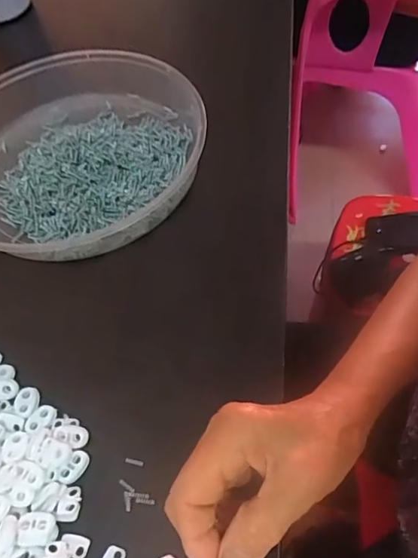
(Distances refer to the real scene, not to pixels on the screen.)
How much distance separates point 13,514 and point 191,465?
147mm

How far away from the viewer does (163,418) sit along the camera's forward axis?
0.327 metres

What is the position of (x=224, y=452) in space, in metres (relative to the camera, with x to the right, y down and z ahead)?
(0.010, 0.085, 0.206)

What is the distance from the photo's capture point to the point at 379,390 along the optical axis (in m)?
0.242

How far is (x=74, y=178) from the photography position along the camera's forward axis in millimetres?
445

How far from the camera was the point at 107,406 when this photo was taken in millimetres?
338

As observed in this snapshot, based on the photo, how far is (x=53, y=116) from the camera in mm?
524

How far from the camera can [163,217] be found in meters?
0.418

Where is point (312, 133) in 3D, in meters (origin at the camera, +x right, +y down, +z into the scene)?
(0.386, -0.467, 1.605)

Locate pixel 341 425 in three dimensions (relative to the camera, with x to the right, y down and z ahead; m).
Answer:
(0.071, 0.079, 0.216)

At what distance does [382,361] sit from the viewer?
253 millimetres

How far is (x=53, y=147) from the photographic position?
46.1 centimetres

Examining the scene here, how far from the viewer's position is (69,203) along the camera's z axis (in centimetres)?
43.4
